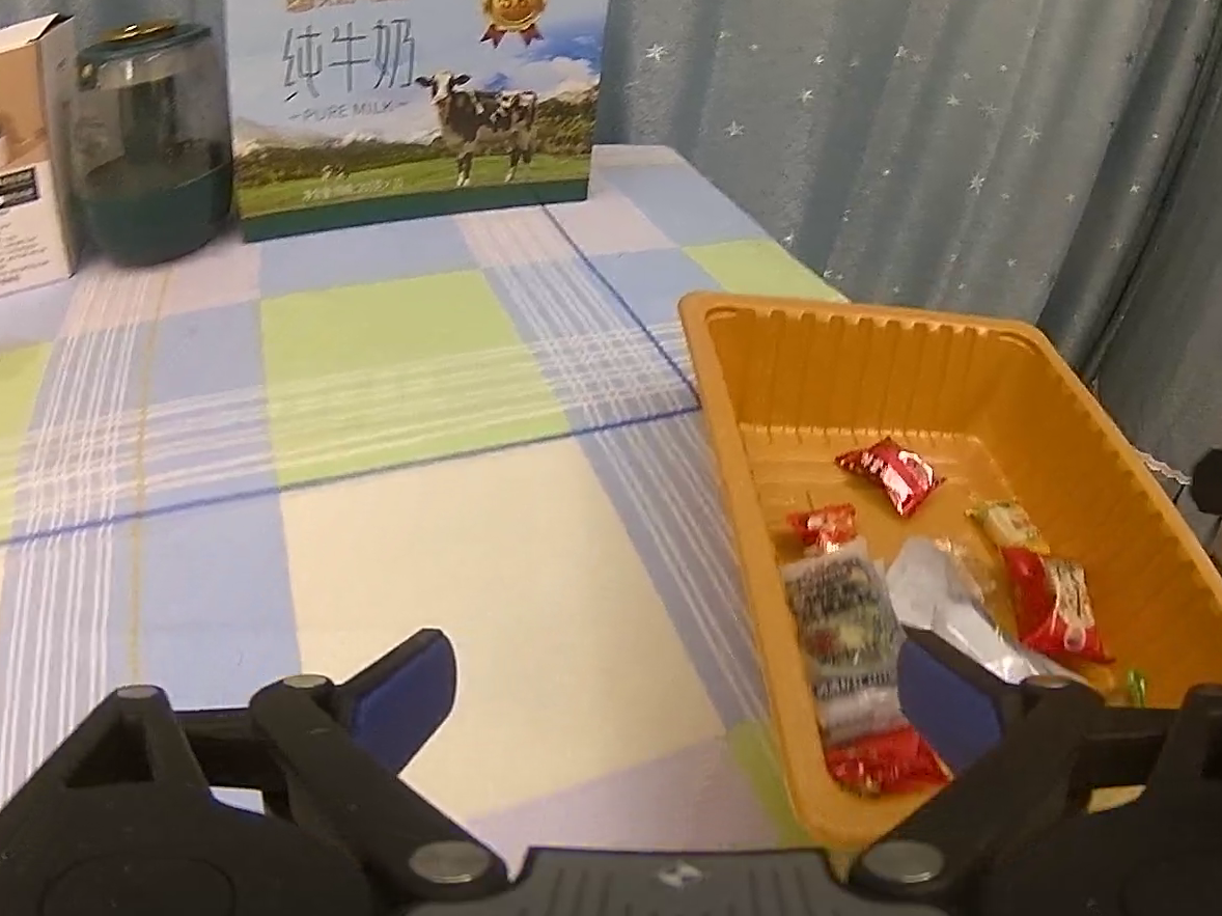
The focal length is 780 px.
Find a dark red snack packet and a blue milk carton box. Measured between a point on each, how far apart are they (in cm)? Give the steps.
Dark red snack packet: at (903, 472), depth ≈ 37.3 cm
Blue milk carton box: at (429, 79), depth ≈ 47.5 cm
Gap across the image ≈ 39.1 cm
Depth gap = 47.5 − 37.3 = 10.2 cm
Total distance = √(gap across the image² + depth gap²) = √(39.1² + 10.2²) = 40.4 cm
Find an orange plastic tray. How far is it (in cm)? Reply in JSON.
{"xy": [799, 383], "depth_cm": 39.9}
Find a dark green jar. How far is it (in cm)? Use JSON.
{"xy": [154, 126], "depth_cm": 39.3}
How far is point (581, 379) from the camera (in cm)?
41.6
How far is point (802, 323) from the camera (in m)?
0.38
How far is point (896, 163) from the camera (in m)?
1.03
